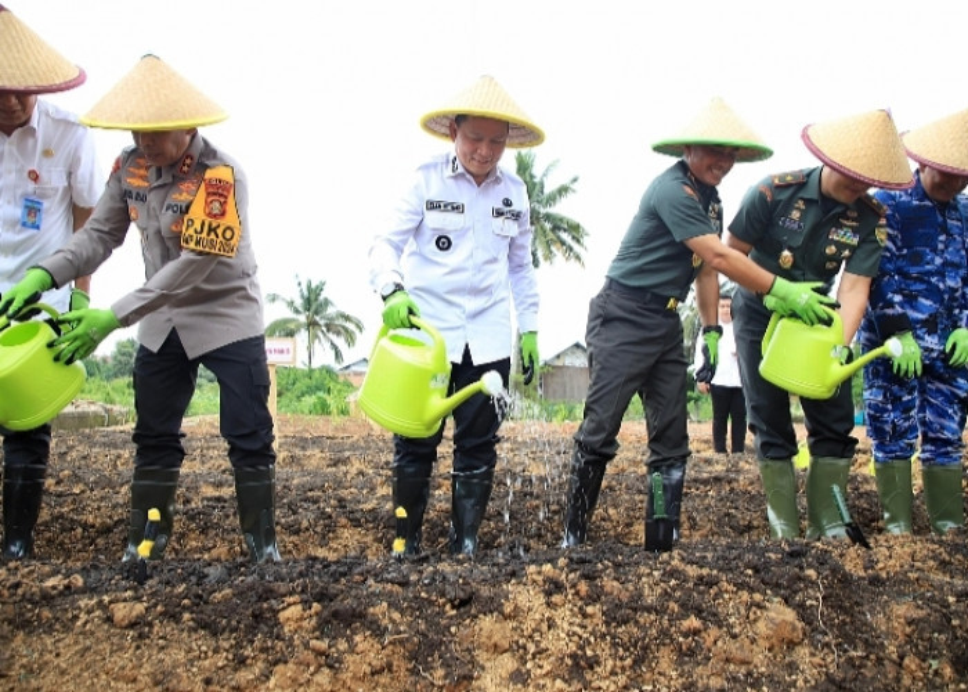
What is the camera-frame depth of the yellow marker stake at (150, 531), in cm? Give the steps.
Opposite edges: (157, 508), (142, 560)
Actual size across the view ≈ 14.9 cm
Apparent size = √((157 − 142)² + (560 − 508)²) = 54 px
Focal length ≈ 900 px
Depth = focal length × actual size / apparent size = 900 × 14.9 / 54 = 248.3 cm
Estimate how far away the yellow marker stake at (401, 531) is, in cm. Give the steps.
Opposite edges: (403, 506), (399, 557)
Actual size across the view ≈ 17.7 cm
Apparent size = √((403 − 399)² + (557 − 506)²) = 51 px
Depth = focal length × actual size / apparent size = 900 × 17.7 / 51 = 312.4 cm
